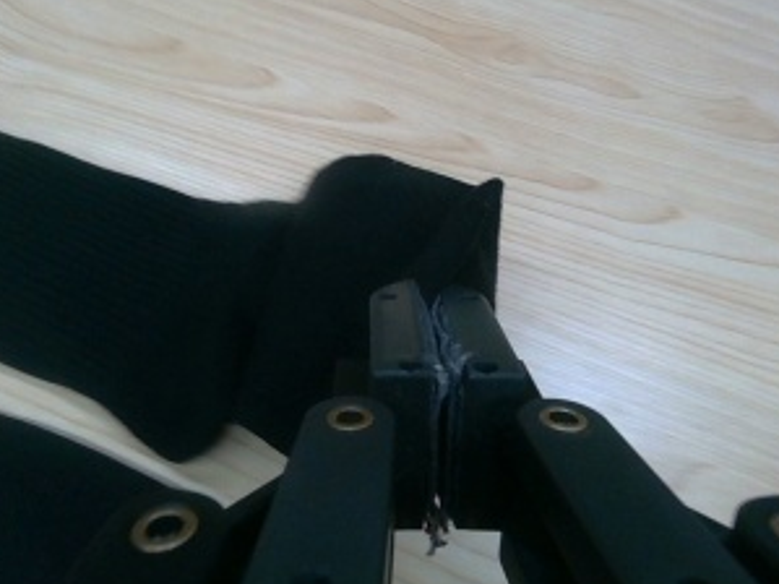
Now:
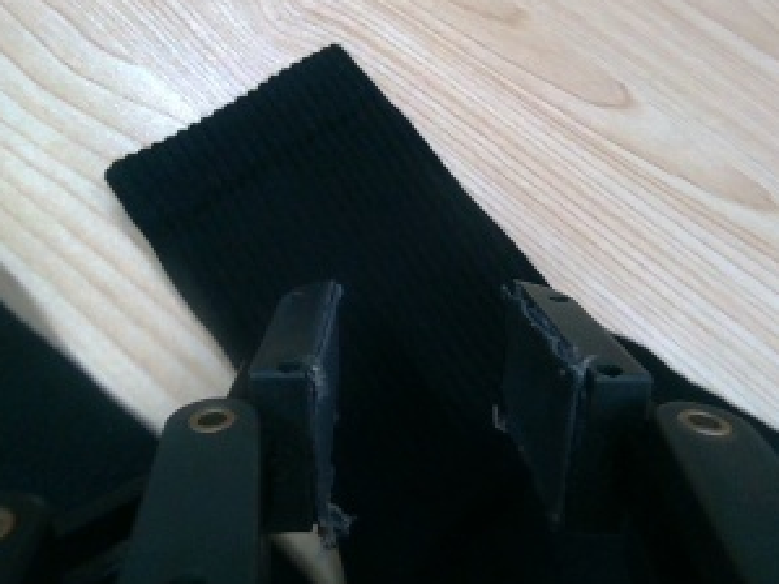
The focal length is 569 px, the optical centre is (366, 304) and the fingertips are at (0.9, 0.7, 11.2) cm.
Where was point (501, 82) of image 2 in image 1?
[172, 92]
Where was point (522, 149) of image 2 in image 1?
[197, 132]
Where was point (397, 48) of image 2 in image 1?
[86, 92]
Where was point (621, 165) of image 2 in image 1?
[273, 121]
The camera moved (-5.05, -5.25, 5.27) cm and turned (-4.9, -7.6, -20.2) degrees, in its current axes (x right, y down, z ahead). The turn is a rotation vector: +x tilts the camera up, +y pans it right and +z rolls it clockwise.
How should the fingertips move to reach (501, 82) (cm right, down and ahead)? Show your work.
Match in image 1: (172, 92)
Lens distortion: small
With the camera's turn undone = (172, 92) rotated by (4.9, 7.6, 20.2) degrees = (339, 0)
Parallax in x = 339 - 501 = -162 px
Pixels from centre = 339 - 366 = -27 px
Depth = (focal length * move right - pixels from centre * move ahead) / parallax = (569 * (-5.05) - (-27) * 5.27) / (-162) = (-2873.45 - (-142.29)) / (-162) = -2731.16 / (-162) = 16.9 cm
Right of the camera = (x - centre x) * depth / focal length = (501 - 366) * 16.9 / 569 = 4.0 cm
Down from the camera = (y - centre y) * depth / focal length = (82 - 304) * 16.9 / 569 = -6.6 cm
Offset = (right, down, depth) - fingertips = (4.0, -6.6, 16.9) - (0.9, 0.7, 11.2) = (3.1, -7.3, 5.7) cm
Would the fingertips close on that exact spot? no
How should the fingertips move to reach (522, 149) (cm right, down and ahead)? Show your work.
Match in image 1: (197, 132)
Lens distortion: small
With the camera's turn undone = (197, 132) rotated by (4.9, 7.6, 20.2) degrees = (349, 47)
Parallax in x = 349 - 522 = -173 px
Pixels from centre = 349 - 366 = -17 px
Depth = (focal length * move right - pixels from centre * move ahead) / parallax = (569 * (-5.05) - (-17) * 5.27) / (-173) = (-2873.45 - (-89.59)) / (-173) = -2783.86 / (-173) = 16.1 cm
Right of the camera = (x - centre x) * depth / focal length = (522 - 366) * 16.1 / 569 = 4.4 cm
Down from the camera = (y - centre y) * depth / focal length = (149 - 304) * 16.1 / 569 = -4.4 cm
Offset = (right, down, depth) - fingertips = (4.4, -4.4, 16.1) - (0.9, 0.7, 11.2) = (3.5, -5.1, 4.9) cm
Would the fingertips close on that exact spot? no
